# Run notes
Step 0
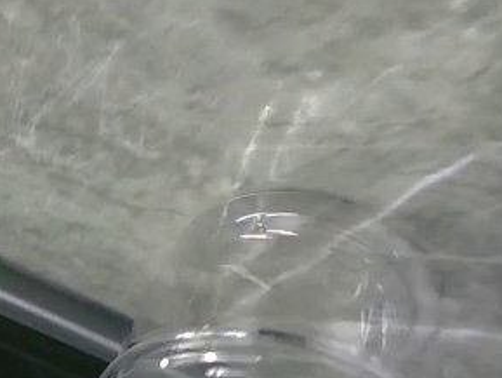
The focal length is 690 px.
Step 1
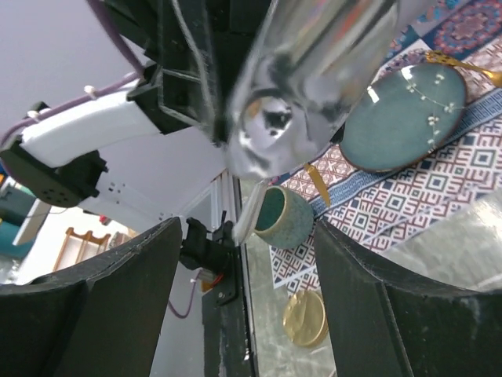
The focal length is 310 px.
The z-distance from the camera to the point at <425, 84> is 512mm.
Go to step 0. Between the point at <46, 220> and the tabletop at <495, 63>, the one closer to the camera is the tabletop at <495, 63>.
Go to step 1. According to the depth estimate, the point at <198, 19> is 157mm from the camera.
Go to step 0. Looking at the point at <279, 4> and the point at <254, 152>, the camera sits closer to the point at <279, 4>.
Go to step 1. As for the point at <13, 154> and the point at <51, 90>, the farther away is the point at <51, 90>.
